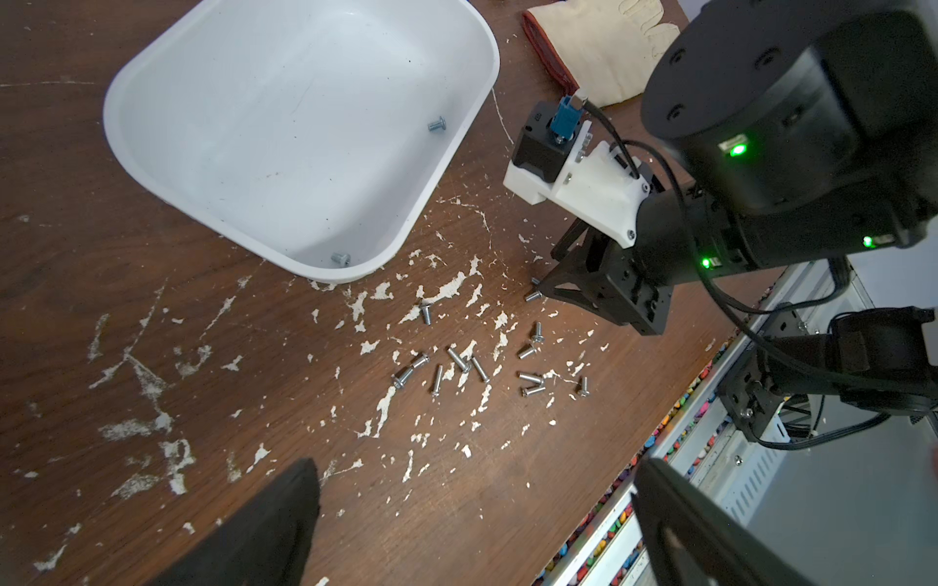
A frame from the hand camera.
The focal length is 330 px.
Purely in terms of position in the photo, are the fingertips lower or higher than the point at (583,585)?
Higher.

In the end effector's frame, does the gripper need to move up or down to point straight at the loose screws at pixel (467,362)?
Down.

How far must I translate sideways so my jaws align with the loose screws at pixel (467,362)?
0.004 meters to the left.

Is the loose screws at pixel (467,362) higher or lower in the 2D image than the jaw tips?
Higher.

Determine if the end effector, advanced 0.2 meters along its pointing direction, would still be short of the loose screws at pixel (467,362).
No.

